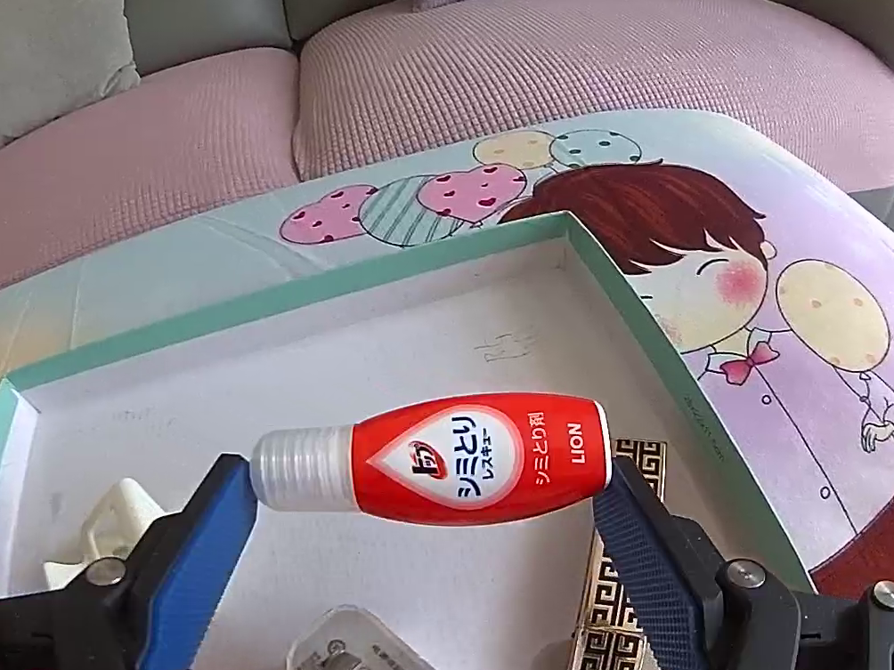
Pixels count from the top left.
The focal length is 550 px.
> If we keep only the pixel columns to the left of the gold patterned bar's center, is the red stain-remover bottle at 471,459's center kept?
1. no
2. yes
2
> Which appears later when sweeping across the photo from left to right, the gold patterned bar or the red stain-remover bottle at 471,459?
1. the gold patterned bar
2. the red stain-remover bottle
1
